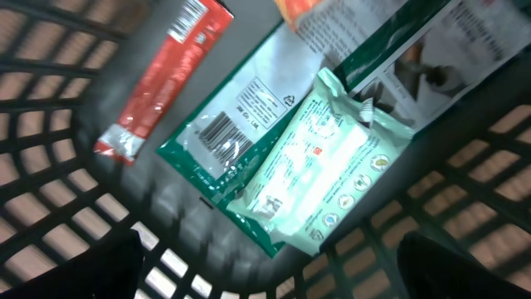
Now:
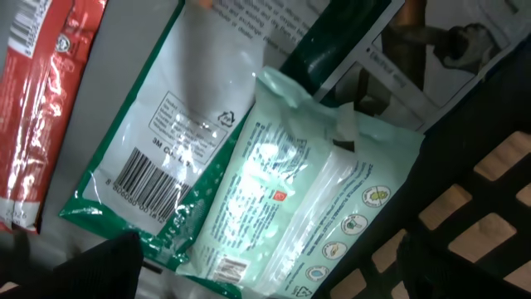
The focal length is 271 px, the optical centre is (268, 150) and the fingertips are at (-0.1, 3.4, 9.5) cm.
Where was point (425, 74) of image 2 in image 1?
[418, 92]
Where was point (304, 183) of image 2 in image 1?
[335, 144]
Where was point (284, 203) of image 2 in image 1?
[319, 156]
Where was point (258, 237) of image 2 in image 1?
[296, 181]
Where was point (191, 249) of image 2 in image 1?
[242, 191]
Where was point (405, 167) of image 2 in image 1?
[400, 146]
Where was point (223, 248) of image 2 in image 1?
[270, 186]
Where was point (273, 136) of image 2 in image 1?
[321, 109]
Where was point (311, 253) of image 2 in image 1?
[329, 202]
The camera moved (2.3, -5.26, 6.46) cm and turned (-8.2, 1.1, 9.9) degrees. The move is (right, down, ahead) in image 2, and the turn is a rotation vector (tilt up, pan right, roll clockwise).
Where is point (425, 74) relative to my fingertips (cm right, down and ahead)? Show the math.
Match in image 1: (418, 92)
Lens distortion: small
Without the rotation = (418, 92) rotated by (8.2, -1.1, -9.9) degrees = (402, 25)
Disparity in y = 25 - 74 = -49 px
Pixels from centre = 25 - 150 = -125 px
Depth = (focal length * move down - pixels from centre * move ahead) / disparity = (271 * (-5.26) - (-125) * 6.46) / (-49) = (-1425.46 - (-807.5)) / (-49) = -617.96 / (-49) = 12.6 cm
Right of the camera = (x - centre x) * depth / focal length = (425 - 268) * 12.6 / 271 = 7.3 cm
Down from the camera = (y - centre y) * depth / focal length = (74 - 150) * 12.6 / 271 = -3.5 cm
Offset = (right, down, depth) - fingertips = (7.3, -3.5, 12.6) - (-0.1, 3.4, 9.5) = (7.4, -6.9, 3.1) cm
Is that point where the fingertips would close? no
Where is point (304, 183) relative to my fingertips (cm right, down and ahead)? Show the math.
Match in image 1: (335, 144)
Lens distortion: small
Without the rotation = (335, 144) rotated by (8.2, -1.1, -9.9) degrees = (325, 94)
Disparity in y = 94 - 183 = -89 px
Pixels from centre = 94 - 150 = -56 px
Depth = (focal length * move down - pixels from centre * move ahead) / disparity = (271 * (-5.26) - (-56) * 6.46) / (-89) = (-1425.46 - (-361.76)) / (-89) = -1063.7 / (-89) = 12.0 cm
Right of the camera = (x - centre x) * depth / focal length = (304 - 268) * 12.0 / 271 = 1.6 cm
Down from the camera = (y - centre y) * depth / focal length = (183 - 150) * 12.0 / 271 = 1.5 cm
Offset = (right, down, depth) - fingertips = (1.6, 1.5, 12.0) - (-0.1, 3.4, 9.5) = (1.7, -1.9, 2.5) cm
Is that point where the fingertips would close? no
